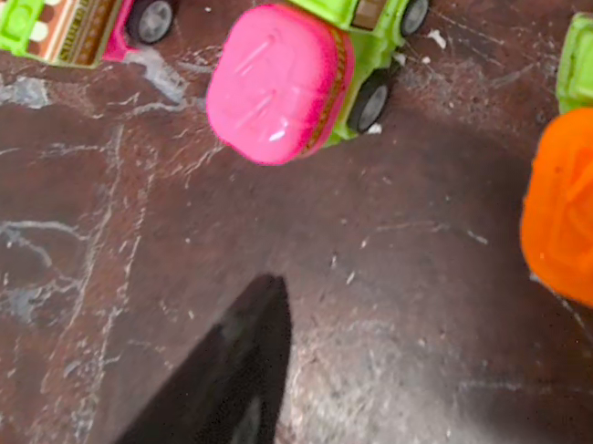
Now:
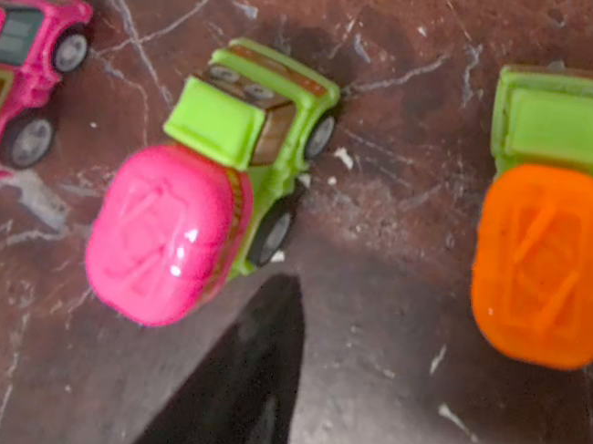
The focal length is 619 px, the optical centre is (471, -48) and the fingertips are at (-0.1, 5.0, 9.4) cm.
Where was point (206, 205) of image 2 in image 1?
[313, 55]
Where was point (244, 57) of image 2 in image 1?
out of view
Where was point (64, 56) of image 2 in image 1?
out of view
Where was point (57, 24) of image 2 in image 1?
out of view
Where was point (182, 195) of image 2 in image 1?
[292, 43]
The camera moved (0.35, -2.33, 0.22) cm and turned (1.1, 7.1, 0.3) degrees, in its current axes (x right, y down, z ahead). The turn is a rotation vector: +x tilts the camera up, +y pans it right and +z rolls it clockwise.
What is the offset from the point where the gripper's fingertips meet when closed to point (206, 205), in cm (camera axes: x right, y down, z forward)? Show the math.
Same point in image 1: (313, 55)
Lens distortion: small
With the camera's turn undone = (313, 55) rotated by (-1.1, -7.1, -0.3) degrees = (228, 73)
Shift in y = 73 - 205 = -132 px
Pixels from centre = 73 - (-48) = 121 px
Depth = (focal length · move down - pixels from centre · move ahead) / shift = (619 · (-2.33) - 121 · 0.22) / (-132) = (-1442.27 - 26.62) / (-132) = -1468.89 / (-132) = 11.1 cm
Right of the camera ≈ -4.7 cm
Down from the camera ≈ 4.2 cm
From the fingertips = (right, down, depth) - fingertips = (-4.7, 4.2, 11.1) - (-0.1, 5.0, 9.4) = (-4.6, -0.8, 1.7) cm
Between the fingers? no
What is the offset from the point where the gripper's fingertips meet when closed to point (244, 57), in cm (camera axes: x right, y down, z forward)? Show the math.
Same point in image 1: out of view, so can't triangulate
Depth ≈ 14.2 cm
Right of the camera = (x - centre x) · depth / focal length = (244 - 471) · 14.2 / 619 = -5.2 cm
Down from the camera = (y - centre y) · depth / focal length = (57 - (-48)) · 14.2 / 619 = 2.4 cm
From the fingertips = (right, down, depth) - fingertips = (-5.2, 2.4, 14.2) - (-0.1, 5.0, 9.4) = (-5.1, -2.6, 4.8) cm
Between the fingers? no
